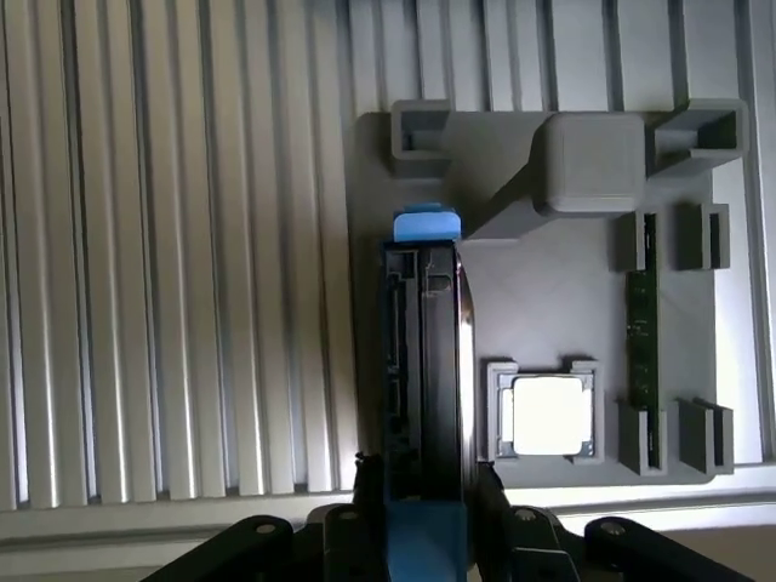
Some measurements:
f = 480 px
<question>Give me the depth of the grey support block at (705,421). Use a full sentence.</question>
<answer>Seen from the camera, the grey support block at (705,421) lies at a depth of 0.25 m.</answer>
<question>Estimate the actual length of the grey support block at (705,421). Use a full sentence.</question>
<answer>The object referred to as the grey support block at (705,421) is roughly 0.04 m long.</answer>
